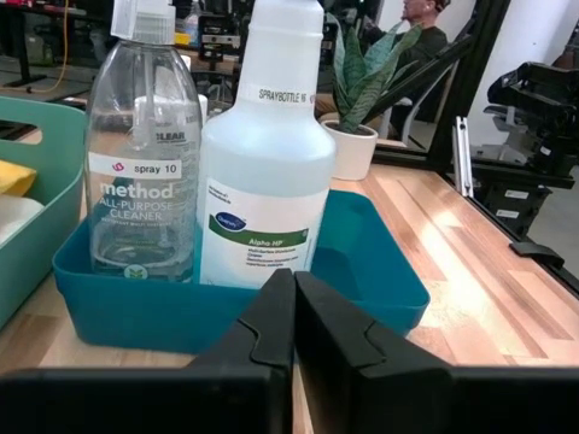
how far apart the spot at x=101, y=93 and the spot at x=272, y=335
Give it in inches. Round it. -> 8 inches.
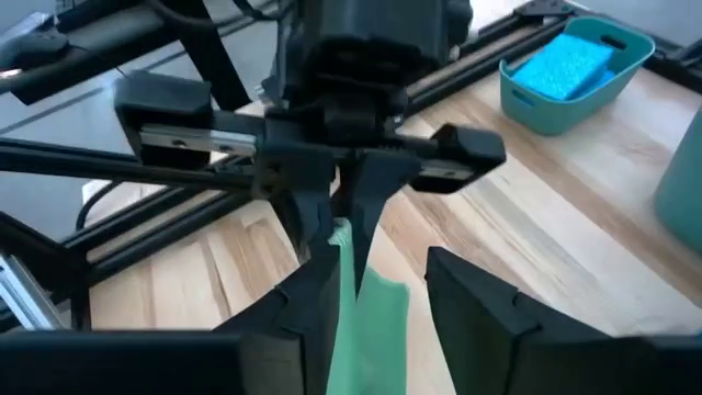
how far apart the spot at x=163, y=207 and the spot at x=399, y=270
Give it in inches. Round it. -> 12 inches.
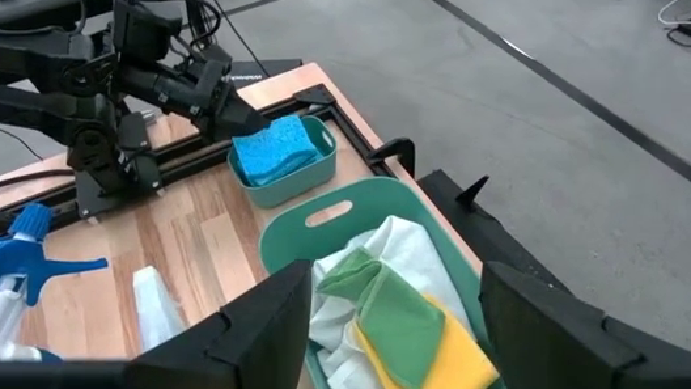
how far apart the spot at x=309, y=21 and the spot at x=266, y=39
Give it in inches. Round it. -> 12 inches.
